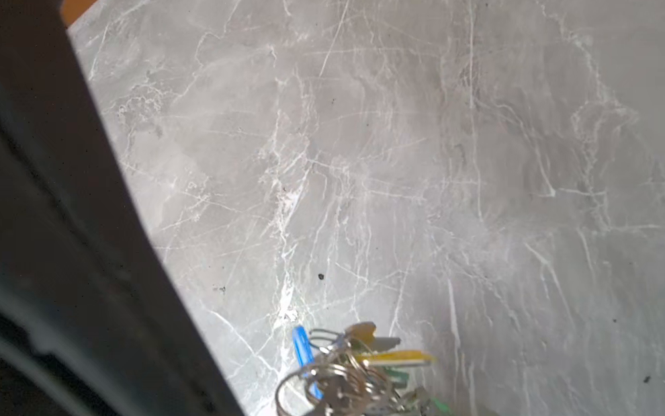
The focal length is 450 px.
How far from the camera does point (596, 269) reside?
0.214 metres

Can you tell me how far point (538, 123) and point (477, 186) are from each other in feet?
0.149

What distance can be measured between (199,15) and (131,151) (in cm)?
12.6

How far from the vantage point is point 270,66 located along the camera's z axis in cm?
34.4

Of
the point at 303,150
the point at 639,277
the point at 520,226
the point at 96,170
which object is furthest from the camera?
the point at 303,150

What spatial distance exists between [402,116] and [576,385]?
0.545 ft

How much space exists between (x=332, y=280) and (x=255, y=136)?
0.120 meters

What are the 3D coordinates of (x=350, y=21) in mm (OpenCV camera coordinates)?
(12, -122, 331)

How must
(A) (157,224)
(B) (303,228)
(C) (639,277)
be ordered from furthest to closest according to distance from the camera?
(A) (157,224) → (B) (303,228) → (C) (639,277)

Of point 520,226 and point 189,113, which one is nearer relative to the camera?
point 520,226

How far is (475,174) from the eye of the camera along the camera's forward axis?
254 millimetres

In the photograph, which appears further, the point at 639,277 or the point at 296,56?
the point at 296,56

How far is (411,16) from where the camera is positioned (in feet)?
1.025

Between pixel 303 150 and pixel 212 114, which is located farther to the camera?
pixel 212 114

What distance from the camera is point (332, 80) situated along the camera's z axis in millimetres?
317

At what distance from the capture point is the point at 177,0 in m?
0.419

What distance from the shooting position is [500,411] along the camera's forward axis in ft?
0.673

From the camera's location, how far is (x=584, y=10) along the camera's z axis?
268mm

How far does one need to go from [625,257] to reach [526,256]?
4.2 centimetres

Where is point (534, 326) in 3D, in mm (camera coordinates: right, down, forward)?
(95, 53, 214)

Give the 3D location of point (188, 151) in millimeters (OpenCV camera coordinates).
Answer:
(-110, -39, 343)

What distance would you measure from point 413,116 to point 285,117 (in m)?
0.090

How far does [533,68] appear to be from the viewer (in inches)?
10.46
